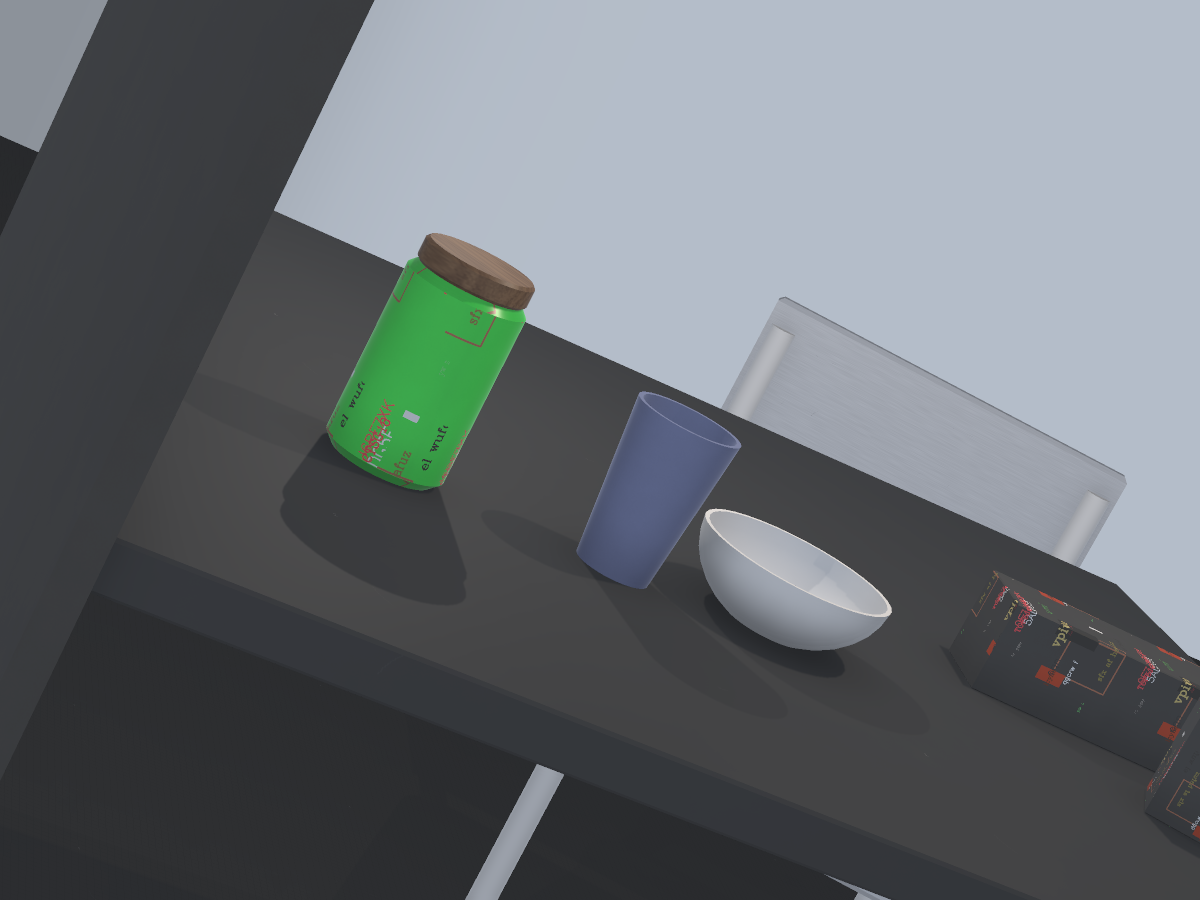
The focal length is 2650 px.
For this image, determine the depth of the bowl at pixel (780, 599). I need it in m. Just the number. 1.58
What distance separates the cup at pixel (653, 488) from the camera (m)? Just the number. 1.55
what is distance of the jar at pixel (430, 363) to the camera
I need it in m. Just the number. 1.51
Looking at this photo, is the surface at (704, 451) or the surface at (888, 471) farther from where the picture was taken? surface at (888, 471)
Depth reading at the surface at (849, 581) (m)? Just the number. 1.68
